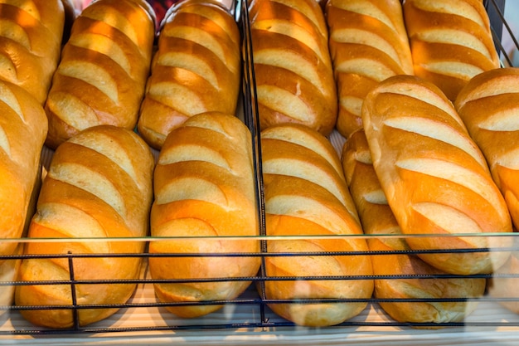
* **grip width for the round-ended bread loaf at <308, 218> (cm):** 10
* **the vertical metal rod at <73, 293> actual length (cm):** 8
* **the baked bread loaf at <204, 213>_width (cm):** 12
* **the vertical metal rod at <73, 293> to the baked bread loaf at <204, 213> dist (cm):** 17
